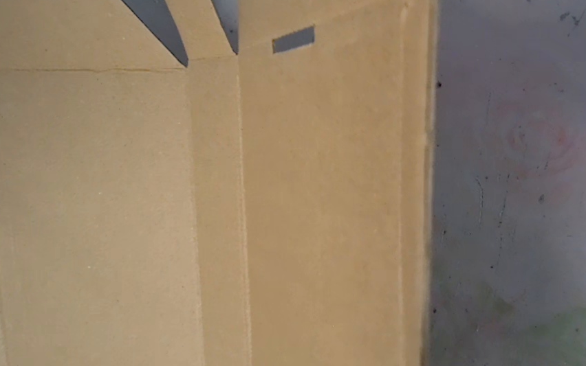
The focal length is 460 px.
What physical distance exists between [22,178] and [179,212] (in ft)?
0.327

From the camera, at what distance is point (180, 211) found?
274mm

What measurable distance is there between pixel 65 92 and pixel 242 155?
122 millimetres

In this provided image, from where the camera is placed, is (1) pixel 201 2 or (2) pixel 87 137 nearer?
(1) pixel 201 2

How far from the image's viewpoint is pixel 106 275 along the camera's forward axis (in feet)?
0.980

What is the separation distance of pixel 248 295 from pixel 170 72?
0.119 metres

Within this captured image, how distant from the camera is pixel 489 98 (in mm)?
220

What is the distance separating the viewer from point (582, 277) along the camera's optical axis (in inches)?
7.76

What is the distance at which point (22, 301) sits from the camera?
32.2cm

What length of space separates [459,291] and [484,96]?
0.094m

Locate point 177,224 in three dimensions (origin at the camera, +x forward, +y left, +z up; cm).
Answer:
(27.6, 5.8, -2.1)

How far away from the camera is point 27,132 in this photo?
1.010ft

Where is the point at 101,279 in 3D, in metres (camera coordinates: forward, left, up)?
(0.300, 0.103, -0.052)

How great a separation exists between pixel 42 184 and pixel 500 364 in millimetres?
270

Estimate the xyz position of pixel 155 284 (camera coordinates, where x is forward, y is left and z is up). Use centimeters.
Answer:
(28.6, 7.1, -5.3)

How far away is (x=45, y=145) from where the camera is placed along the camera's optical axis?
0.999 feet

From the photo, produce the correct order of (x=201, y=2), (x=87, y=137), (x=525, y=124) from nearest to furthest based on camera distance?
(x=525, y=124) < (x=201, y=2) < (x=87, y=137)

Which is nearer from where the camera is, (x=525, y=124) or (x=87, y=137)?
(x=525, y=124)

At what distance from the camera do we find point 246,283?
0.235 m

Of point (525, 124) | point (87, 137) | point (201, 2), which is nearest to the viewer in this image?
point (525, 124)

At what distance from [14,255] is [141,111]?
0.380 ft

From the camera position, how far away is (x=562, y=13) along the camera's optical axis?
0.206 meters

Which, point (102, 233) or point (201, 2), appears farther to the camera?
point (102, 233)
